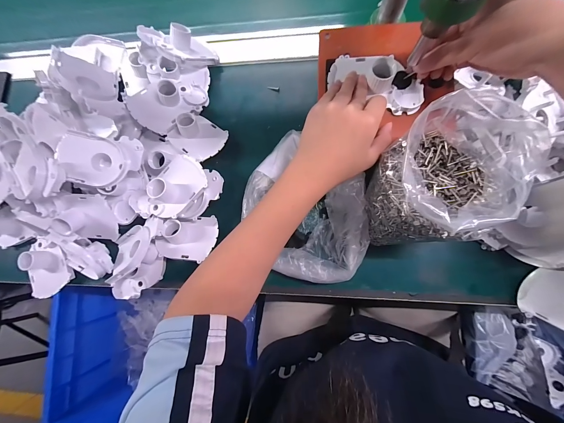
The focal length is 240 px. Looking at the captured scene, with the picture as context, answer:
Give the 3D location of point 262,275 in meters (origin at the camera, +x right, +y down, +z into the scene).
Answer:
(-0.022, 0.070, 0.265)

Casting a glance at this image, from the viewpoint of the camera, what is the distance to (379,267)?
1.050ft

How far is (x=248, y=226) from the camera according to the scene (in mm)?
255

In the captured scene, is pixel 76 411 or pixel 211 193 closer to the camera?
pixel 211 193

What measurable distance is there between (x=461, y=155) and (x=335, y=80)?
0.512 feet

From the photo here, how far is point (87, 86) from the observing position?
0.299 meters

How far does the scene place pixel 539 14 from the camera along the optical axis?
0.175m

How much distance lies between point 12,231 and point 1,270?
14.0 cm

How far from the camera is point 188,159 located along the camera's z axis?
322 millimetres

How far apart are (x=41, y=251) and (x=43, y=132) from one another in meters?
0.174

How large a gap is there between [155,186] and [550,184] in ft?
1.485

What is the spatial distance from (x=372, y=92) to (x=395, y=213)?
0.467 ft

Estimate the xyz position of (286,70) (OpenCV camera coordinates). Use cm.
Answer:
(0.7, -21.8, 37.2)

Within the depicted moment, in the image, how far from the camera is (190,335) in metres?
0.220

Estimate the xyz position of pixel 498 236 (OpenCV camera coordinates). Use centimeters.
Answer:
(26.3, 3.1, 29.2)

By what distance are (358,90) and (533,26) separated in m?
0.135

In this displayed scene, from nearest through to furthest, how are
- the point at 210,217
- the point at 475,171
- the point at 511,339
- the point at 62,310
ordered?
1. the point at 475,171
2. the point at 210,217
3. the point at 511,339
4. the point at 62,310

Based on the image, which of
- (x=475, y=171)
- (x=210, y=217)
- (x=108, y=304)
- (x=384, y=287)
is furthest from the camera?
(x=108, y=304)

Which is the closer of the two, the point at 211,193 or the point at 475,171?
the point at 475,171

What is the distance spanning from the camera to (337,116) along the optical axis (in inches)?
8.71

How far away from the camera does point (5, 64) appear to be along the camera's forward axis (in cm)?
40.7

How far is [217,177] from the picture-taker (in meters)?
0.330
